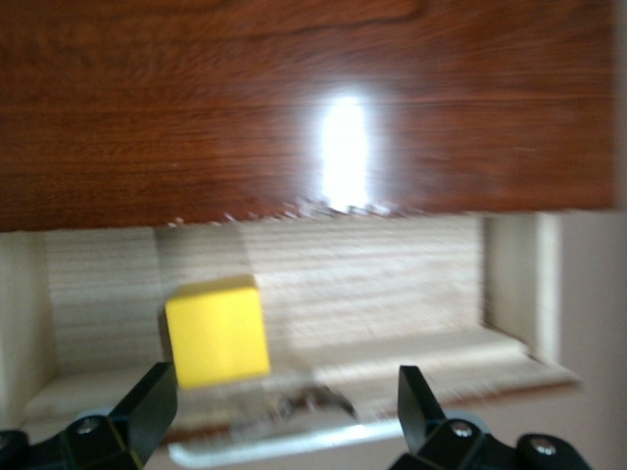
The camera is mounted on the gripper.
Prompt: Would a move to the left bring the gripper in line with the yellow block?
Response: yes

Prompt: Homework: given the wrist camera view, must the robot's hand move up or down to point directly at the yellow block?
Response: up

